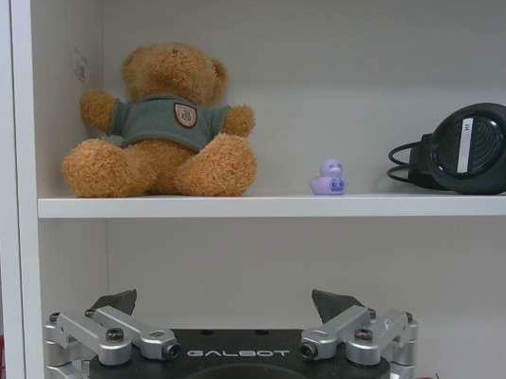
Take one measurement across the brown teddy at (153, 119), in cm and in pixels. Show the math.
Actual size ≈ 21.9 cm
Edges: (84, 120), (253, 119)
Size in the image = √((253 − 84)² + (120 − 119)²) = 169 px
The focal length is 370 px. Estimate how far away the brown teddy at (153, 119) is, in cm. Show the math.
Depth = focal length × actual size / size in the image = 370 × 21.9 / 169 = 47.9 cm
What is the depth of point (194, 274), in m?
0.601
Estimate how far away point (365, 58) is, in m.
0.574
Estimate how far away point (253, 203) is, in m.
0.351
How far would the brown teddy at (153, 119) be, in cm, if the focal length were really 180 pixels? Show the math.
Depth = focal length × actual size / size in the image = 180 × 21.9 / 169 = 23.3 cm
